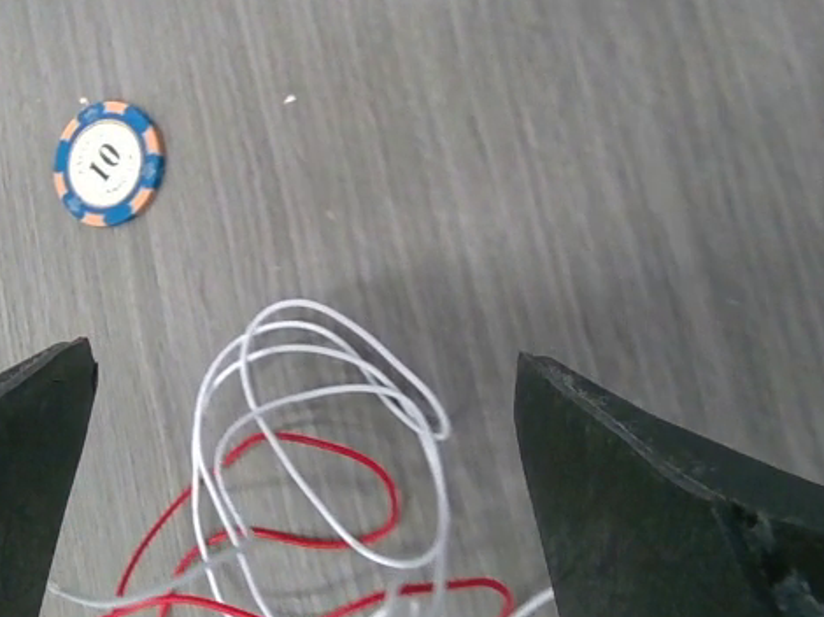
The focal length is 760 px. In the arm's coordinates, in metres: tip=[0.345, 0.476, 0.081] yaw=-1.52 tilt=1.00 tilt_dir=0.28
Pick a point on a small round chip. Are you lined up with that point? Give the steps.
Small round chip: at (111, 155)
Where the gripper would land if it went straight down: (375, 360)
Gap right in the image ≈ -0.087 m
Gap up in the image ≈ 0.063 m
Image right, in the arm's axes = (cos(yaw), sin(yaw)) = (cos(-1.52), sin(-1.52)) = (0.051, -0.999)
Image up, in the arm's axes = (-sin(yaw), cos(yaw)) = (0.999, 0.051)
Move = gap right × image right + gap up × image up = -0.087 × (0.051, -0.999) + 0.063 × (0.999, 0.051) = (0.059, 0.090) m
Target = tip + move = (0.345, 0.476) + (0.059, 0.090) = (0.404, 0.566) m
Length of the move = √(0.059² + 0.090²) = 0.108 m
Lined up (within 0.02 m)? 0.108 ≥ 0.02, so no
